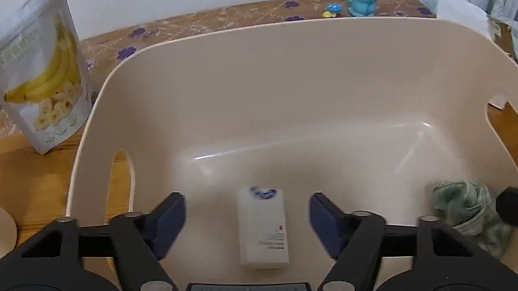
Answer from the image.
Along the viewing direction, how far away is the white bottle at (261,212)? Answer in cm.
Roughly 21.6 cm from the viewpoint.
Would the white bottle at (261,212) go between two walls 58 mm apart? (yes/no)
Yes
